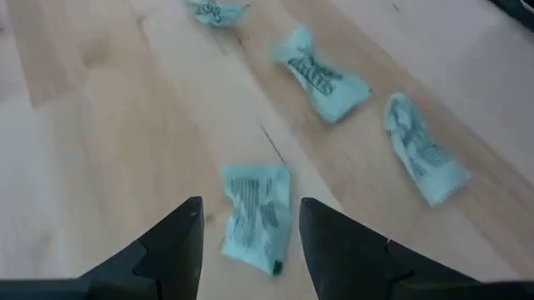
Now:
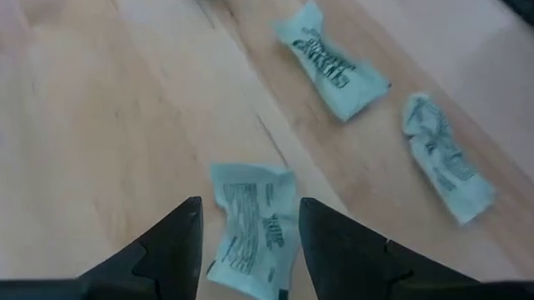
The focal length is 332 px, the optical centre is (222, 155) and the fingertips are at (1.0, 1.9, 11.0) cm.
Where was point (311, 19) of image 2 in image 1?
[304, 40]
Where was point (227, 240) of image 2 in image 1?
[233, 222]
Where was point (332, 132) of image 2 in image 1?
[323, 133]
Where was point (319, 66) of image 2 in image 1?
[309, 79]
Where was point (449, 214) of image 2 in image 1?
[421, 196]
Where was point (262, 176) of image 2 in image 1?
[263, 172]
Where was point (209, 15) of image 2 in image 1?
[221, 44]
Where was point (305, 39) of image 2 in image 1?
[298, 57]
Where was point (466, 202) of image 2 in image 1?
[436, 185]
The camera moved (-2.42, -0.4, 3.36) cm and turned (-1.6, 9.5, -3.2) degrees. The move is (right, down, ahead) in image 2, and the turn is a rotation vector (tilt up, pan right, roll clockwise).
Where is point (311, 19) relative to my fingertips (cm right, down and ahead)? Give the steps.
Same point in image 1: (304, 40)
Lens distortion: small
With the camera's turn undone = (304, 40) rotated by (1.6, -9.5, 3.2) degrees = (254, 36)
Disparity in x = 254 − 311 = -57 px
Pixels from centre = 254 − 222 = 32 px
Depth = (focal length × move right − pixels from centre × move ahead) ÷ disparity = (332 × (-2.42) − 32 × 3.36) ÷ (-57) = (-803.44 − 107.52) ÷ (-57) = -910.96 ÷ (-57) = 16.0 cm
Right of the camera = (x − centre x) × depth ÷ focal length = (311 − 222) × 16.0 ÷ 332 = 4.3 cm
Down from the camera = (y − centre y) × depth ÷ focal length = (19 − 155) × 16.0 ÷ 332 = -6.6 cm
Offset = (right, down, depth) − fingertips = (4.3, -6.6, 16.0) − (1.0, 1.9, 11.0) = (3.3, -8.5, 5.0) cm
Would the fingertips close on that exact spot? no
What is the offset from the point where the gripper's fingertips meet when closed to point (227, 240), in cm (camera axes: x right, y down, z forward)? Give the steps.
Same point in image 1: (233, 222)
Lens distortion: small
With the camera's turn undone = (233, 222) rotated by (1.6, -9.5, 3.2) degrees = (174, 212)
Disparity in x = 174 − 227 = -53 px
Pixels from centre = 174 − 222 = -48 px
Depth = (focal length × move right − pixels from centre × move ahead) ÷ disparity = (332 × (-2.42) − (-48) × 3.36) ÷ (-53) = (-803.44 − (-161.28)) ÷ (-53) = -642.16 ÷ (-53) = 12.1 cm
Right of the camera = (x − centre x) × depth ÷ focal length = (227 − 222) × 12.1 ÷ 332 = 0.2 cm
Down from the camera = (y − centre y) × depth ÷ focal length = (240 − 155) × 12.1 ÷ 332 = 3.1 cm
Offset = (right, down, depth) − fingertips = (0.2, 3.1, 12.1) − (1.0, 1.9, 11.0) = (-0.8, 1.2, 1.1) cm
Would the fingertips close on that exact spot? maybe
